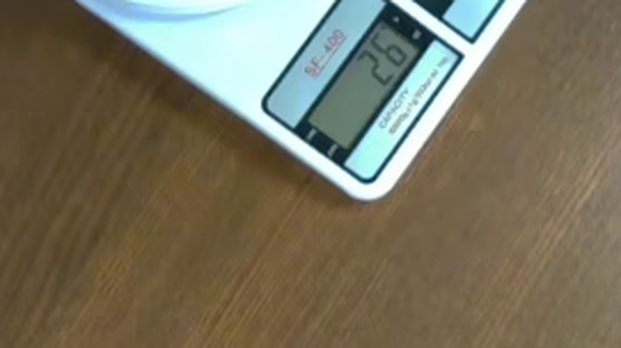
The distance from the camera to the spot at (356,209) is 317 mm.
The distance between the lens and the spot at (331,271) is 313 mm.
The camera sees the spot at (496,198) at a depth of 312 mm.
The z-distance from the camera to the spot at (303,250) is 316 mm.
